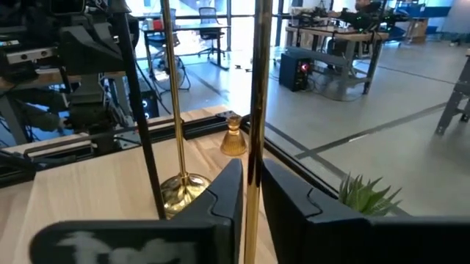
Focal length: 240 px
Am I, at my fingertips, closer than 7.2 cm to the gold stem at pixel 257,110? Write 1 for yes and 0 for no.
1
